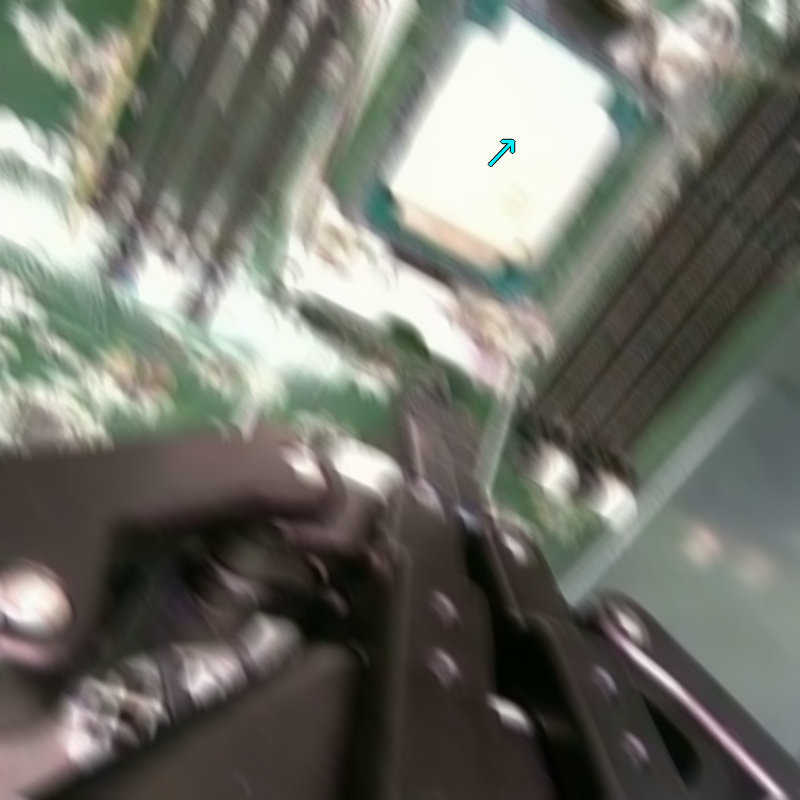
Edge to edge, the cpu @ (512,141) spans 1.7 inches.
